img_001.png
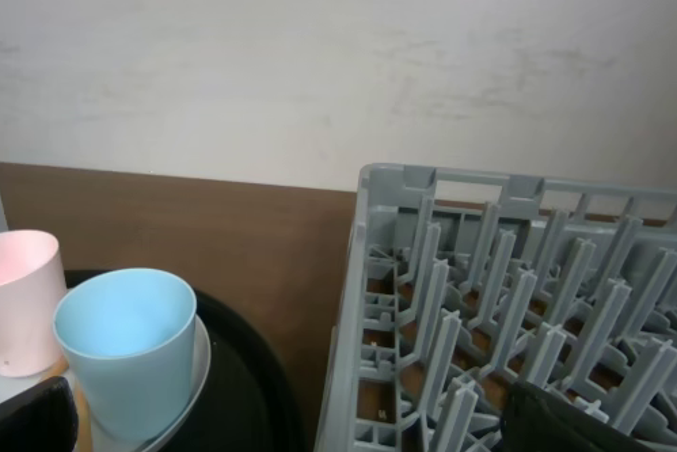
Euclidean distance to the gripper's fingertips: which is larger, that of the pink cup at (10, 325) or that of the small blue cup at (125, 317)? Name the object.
the pink cup
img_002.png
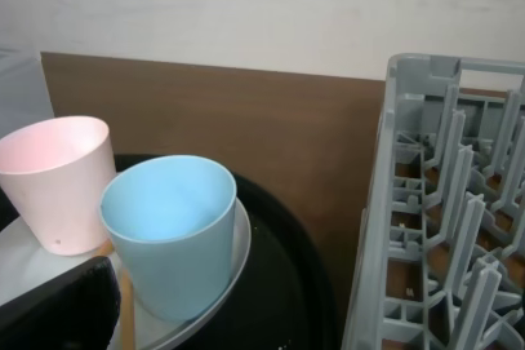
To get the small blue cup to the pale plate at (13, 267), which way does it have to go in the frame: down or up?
down
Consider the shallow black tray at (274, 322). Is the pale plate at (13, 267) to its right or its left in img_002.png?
left
